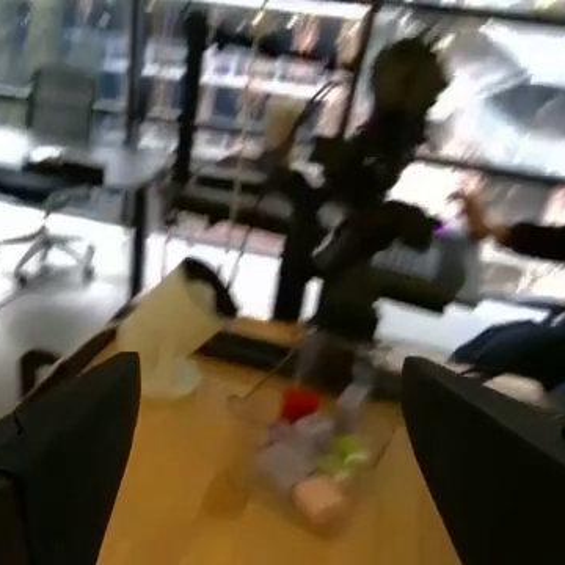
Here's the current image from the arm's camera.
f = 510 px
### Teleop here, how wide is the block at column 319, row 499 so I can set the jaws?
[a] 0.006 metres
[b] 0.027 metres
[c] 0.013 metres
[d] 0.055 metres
d

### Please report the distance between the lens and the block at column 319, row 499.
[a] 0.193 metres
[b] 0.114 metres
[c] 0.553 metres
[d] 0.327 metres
c

